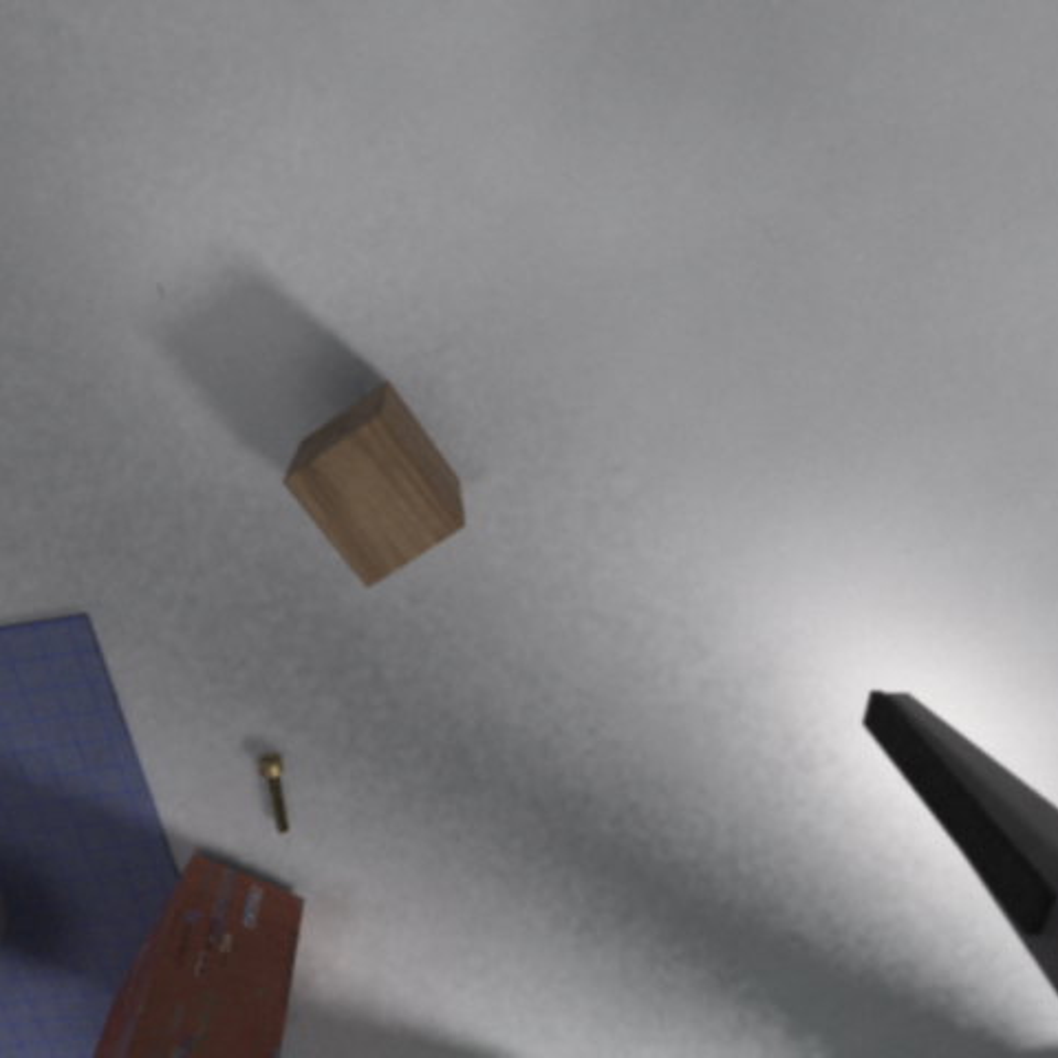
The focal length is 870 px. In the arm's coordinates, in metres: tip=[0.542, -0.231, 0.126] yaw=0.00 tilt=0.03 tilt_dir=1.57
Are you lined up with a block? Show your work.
Block: pixel (375, 486)
Where the gripper would land: (419, 462)
Offset right in the picture: about -0.010 m
Offset up in the picture: about -0.006 m
Picture right, in the arm's axes = (cos(yaw), sin(yaw)) = (cos(0.00), sin(0.00)) = (1.000, 0.000)
Picture up, in the arm's axes = (-sin(yaw), cos(yaw)) = (0.000, 1.000)
Move = offset right * picture right + offset up * picture up = -0.010 * (1.000, 0.000) + (-0.006) * (0.000, 1.000) = (-0.010, -0.006) m
New position = tip + move = (0.542, -0.231) + (-0.010, -0.006) = (0.532, -0.237) m
Distance to move = sqrt((-0.010)^2 + (-0.006)^2) = 0.012 m
Lined up (within 0.02 m)? 0.012 < 0.02, so yes
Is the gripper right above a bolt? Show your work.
Bolt: pixel (272, 774)
Where the gripper would land: (419, 462)
Offset right in the picture: about -0.044 m
Offset up in the picture: about -0.106 m
Picture right, in the arm's axes = (cos(yaw), sin(yaw)) = (cos(0.00), sin(0.00)) = (1.000, 0.000)
Picture up, in the arm's axes = (-sin(yaw), cos(yaw)) = (0.000, 1.000)
Move = offset right * picture right + offset up * picture up = -0.044 * (1.000, 0.000) + (-0.106) * (0.000, 1.000) = (-0.044, -0.106) m
New position = tip + move = (0.542, -0.231) + (-0.044, -0.106) = (0.498, -0.337) m
Distance to move = sqrt((-0.044)^2 + (-0.106)^2) = 0.115 m
Lined up (within 0.02 m)? 0.115 >= 0.02, so no
